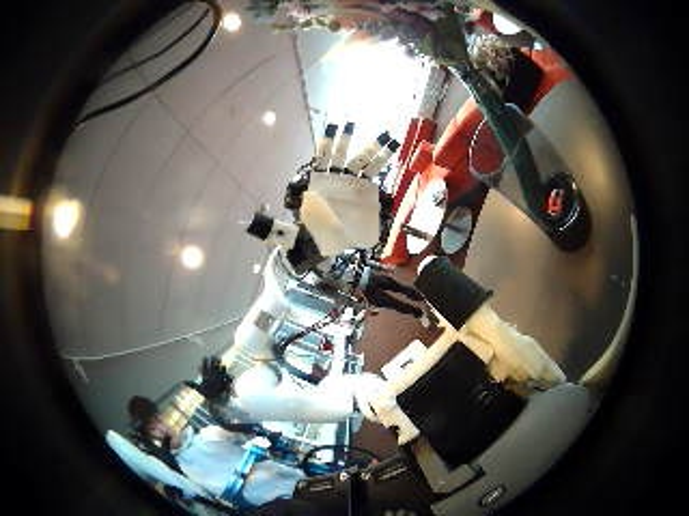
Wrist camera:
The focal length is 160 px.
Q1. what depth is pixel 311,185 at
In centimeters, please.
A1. Maybe 18.6 centimeters.

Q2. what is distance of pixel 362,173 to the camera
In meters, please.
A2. Approximately 0.212 meters.

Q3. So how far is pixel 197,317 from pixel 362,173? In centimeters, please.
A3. Approximately 277.1 centimeters.

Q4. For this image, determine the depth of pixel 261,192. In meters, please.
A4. 2.657 meters or so.

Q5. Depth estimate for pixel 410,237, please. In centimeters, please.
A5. That's 182.0 centimeters.

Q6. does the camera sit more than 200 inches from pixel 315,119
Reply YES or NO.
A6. NO.

